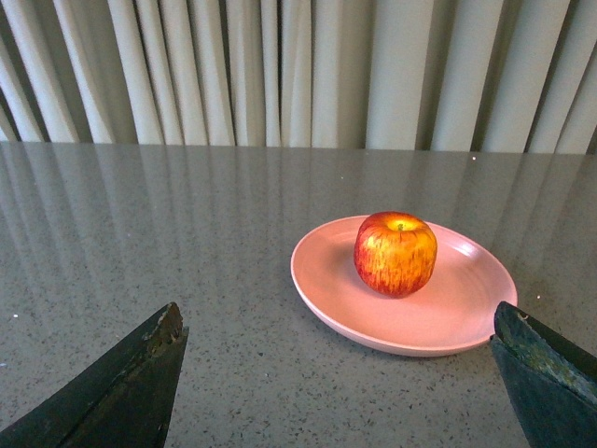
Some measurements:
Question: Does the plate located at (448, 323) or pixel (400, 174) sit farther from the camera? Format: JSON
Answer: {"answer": "pixel (400, 174)"}

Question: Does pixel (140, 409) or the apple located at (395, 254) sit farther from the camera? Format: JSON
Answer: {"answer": "apple located at (395, 254)"}

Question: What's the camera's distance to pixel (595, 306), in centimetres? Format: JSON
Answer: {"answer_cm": 33.9}

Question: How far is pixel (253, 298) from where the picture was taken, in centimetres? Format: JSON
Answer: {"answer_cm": 33.9}

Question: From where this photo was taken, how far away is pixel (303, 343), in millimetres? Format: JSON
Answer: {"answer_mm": 292}

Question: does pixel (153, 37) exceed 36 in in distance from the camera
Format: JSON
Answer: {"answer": false}

